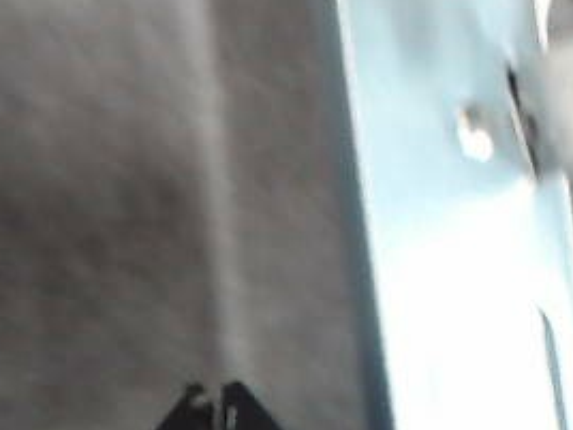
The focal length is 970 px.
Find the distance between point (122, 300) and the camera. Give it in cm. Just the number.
14.1
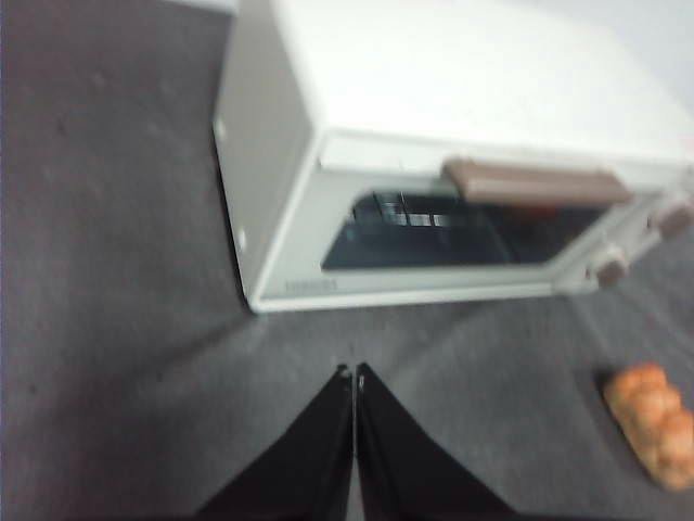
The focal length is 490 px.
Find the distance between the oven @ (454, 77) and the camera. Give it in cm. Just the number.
30.0
